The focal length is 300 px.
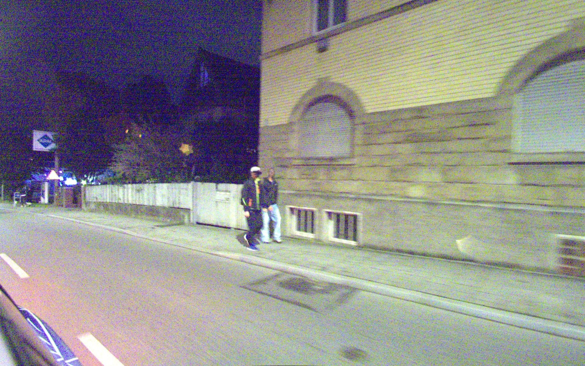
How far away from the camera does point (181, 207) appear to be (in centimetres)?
1167

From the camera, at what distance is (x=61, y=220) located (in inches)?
588

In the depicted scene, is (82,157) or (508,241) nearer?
(508,241)

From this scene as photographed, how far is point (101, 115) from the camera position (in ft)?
85.0

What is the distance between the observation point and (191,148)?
16243 mm

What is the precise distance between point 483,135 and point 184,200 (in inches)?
382

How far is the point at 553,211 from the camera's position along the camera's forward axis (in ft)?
15.1

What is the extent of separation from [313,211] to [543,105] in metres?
4.90

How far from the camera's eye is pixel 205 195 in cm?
1071

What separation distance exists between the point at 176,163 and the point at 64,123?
1561cm

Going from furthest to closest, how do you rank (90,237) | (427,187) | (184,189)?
(184,189) → (90,237) → (427,187)

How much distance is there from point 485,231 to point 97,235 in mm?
10755

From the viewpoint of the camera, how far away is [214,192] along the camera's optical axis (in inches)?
408

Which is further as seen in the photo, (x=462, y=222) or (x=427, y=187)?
(x=427, y=187)

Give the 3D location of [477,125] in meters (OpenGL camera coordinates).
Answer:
(3.30, 0.95, -5.29)

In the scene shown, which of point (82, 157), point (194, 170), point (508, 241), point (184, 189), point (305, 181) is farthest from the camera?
point (82, 157)

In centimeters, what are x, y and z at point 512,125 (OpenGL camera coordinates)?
(368, 90, -498)

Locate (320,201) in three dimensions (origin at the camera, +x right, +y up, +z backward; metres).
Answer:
(0.78, -0.47, -7.38)

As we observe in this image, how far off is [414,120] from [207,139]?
1795 cm

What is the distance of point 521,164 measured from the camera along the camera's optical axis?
16.0 feet

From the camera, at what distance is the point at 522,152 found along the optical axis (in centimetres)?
496

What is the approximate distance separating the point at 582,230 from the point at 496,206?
1.06 meters

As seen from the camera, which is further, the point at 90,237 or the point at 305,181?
the point at 90,237
